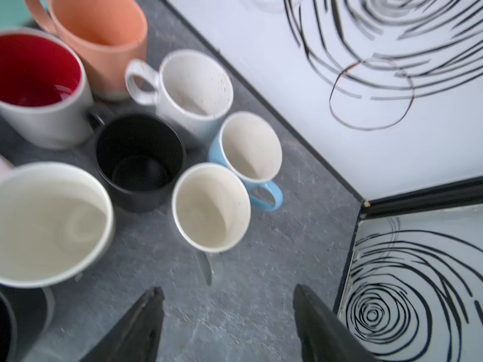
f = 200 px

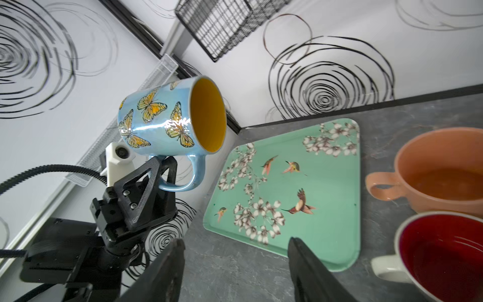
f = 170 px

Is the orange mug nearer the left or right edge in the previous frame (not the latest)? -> left
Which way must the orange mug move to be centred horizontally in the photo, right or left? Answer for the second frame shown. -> left
